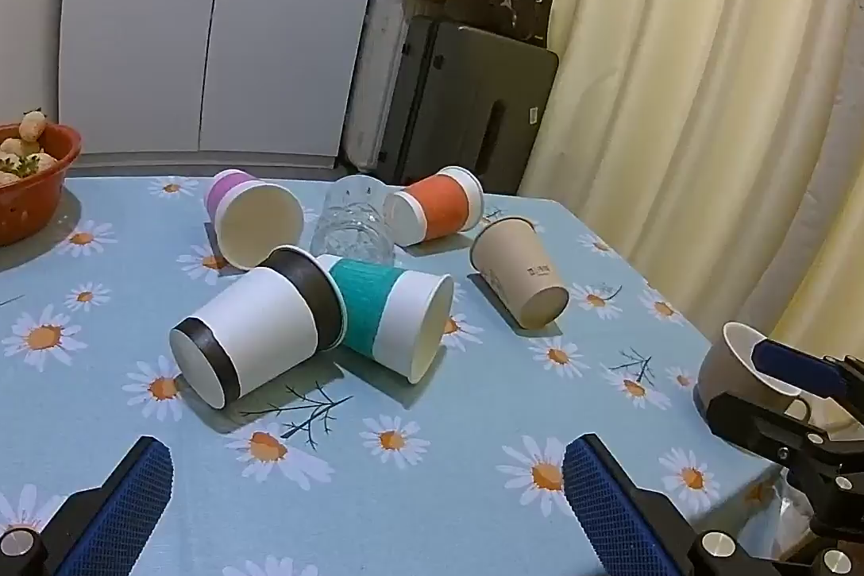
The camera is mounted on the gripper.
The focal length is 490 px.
Q1. If arms enter from the left and right edges of the photo and the nearer arm always does the grasp, should the left arm take the purple cup at (254, 218)? Format: JSON
A1. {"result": "yes"}

Q2. Which of the image's two halves, right or left, should you print if you want the white ceramic mug out of the print? Format: JSON
A2. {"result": "left"}

Q3. Horizontally in the camera view, the space between the orange cup at (437, 206) and the white ceramic mug lies on which side of the orange cup at (437, 206), right or left? Format: JSON
A3. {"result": "right"}

Q4. Would the camera flash's light be stronger by the time it reached the orange cup at (437, 206) than at the teal-sleeved cup at (391, 318)? Format: JSON
A4. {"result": "no"}

Q5. If the picture were rotated 90 degrees to the left, would the purple cup at (254, 218) sit above or below the teal-sleeved cup at (391, 318)? Format: JSON
A5. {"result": "below"}

